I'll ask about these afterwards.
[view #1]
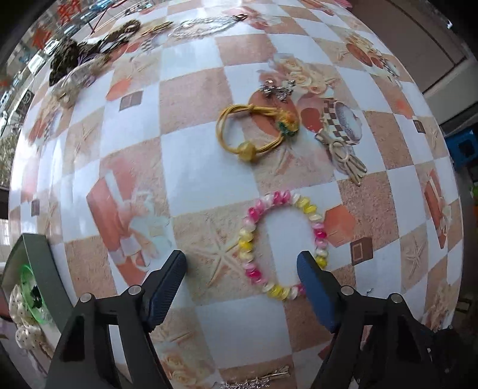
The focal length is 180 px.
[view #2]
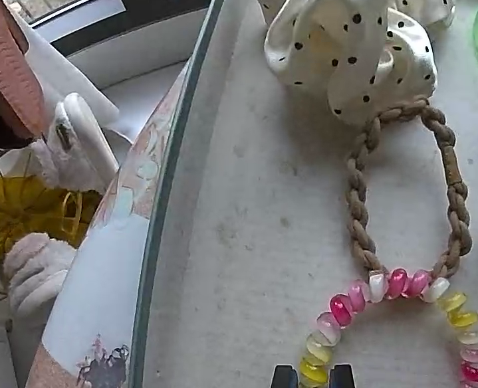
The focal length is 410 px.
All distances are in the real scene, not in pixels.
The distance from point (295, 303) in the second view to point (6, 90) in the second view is 34 centimeters.
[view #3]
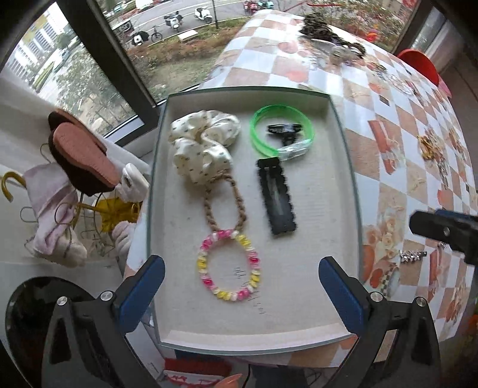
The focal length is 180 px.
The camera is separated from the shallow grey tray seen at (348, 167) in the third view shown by 17 centimeters.
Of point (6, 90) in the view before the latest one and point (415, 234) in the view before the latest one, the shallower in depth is point (415, 234) in the view before the latest one.
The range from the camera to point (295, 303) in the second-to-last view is 13 centimeters.
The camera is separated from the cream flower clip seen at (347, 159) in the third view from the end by 13 centimeters.
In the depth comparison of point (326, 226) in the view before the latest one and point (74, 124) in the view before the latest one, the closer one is point (326, 226) in the view before the latest one.
